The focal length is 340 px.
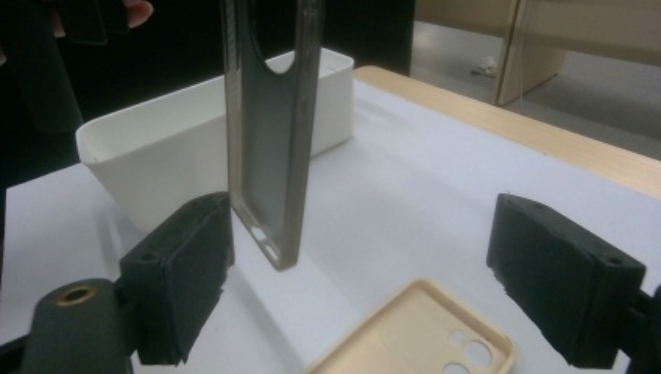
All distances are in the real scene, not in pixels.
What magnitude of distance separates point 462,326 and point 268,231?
14.4 centimetres

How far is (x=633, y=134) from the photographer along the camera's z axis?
1.444 m

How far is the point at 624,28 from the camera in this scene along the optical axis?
1.236 meters

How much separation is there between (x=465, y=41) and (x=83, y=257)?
2763 mm

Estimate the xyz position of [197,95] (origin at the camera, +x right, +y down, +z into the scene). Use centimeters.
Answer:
(-14.8, -10.4, 37.8)

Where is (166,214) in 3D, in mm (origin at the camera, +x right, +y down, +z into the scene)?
(-156, 25, 322)

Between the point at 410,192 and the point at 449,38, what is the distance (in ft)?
8.706

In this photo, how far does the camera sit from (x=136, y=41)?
0.730 metres

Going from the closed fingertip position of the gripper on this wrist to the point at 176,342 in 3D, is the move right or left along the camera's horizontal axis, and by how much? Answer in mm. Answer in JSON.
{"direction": "left", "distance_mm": 40}

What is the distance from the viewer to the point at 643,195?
29.8 cm

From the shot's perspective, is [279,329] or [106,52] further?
[106,52]

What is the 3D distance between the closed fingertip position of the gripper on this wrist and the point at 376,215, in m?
0.207

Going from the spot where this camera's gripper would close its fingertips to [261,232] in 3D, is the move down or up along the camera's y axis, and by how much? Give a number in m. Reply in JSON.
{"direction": "down", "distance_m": 0.020}

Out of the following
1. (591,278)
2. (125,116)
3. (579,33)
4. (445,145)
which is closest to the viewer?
(591,278)

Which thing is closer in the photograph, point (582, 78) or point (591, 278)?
point (591, 278)

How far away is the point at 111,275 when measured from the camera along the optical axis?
0.977 feet

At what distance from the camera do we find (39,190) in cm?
41.0

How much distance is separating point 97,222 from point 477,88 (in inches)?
78.98

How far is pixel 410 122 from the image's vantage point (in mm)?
436

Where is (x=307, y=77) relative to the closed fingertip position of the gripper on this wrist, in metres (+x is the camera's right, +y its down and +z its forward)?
(-0.018, -0.054, 0.026)

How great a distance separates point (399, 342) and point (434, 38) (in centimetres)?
280.3

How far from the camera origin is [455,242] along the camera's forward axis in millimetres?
282

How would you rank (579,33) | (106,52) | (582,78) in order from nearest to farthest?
(106,52), (579,33), (582,78)

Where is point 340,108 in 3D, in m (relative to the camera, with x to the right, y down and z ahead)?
(0.013, -0.089, 0.378)

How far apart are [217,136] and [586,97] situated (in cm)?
206.9

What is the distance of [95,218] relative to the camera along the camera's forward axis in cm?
35.8

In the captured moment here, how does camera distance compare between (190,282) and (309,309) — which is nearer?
(190,282)
